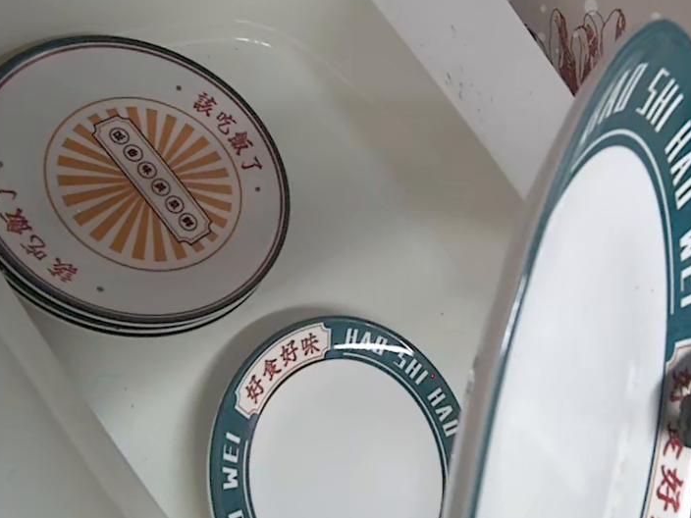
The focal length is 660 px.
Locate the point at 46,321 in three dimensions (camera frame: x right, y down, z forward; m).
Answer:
(-0.147, 0.028, 0.362)

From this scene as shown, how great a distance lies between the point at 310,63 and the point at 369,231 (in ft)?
0.439

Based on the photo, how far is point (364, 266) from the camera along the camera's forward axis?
0.499 metres

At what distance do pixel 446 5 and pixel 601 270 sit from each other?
616mm

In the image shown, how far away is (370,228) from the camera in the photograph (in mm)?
516

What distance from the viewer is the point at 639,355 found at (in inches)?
7.29

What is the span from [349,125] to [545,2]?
0.436 m

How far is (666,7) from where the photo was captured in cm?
71.0

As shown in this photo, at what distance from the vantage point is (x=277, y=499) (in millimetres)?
392

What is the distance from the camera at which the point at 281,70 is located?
1.726 feet

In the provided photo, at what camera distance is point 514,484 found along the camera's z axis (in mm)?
130

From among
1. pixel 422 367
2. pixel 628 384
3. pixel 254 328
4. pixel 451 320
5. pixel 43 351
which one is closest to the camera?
pixel 628 384

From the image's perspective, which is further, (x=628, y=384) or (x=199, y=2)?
(x=199, y=2)

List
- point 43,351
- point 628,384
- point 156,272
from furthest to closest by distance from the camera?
1. point 156,272
2. point 43,351
3. point 628,384

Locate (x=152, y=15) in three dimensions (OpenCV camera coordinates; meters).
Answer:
(-0.124, -0.153, 0.456)

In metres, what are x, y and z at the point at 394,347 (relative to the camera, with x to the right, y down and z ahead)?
(0.037, 0.056, 0.462)

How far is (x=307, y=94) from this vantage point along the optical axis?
53.2 centimetres

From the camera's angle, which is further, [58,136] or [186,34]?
[186,34]

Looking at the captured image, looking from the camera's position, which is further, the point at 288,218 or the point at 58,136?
the point at 288,218

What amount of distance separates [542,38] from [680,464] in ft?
2.403

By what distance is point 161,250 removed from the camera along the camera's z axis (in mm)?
408

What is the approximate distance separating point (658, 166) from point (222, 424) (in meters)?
0.287
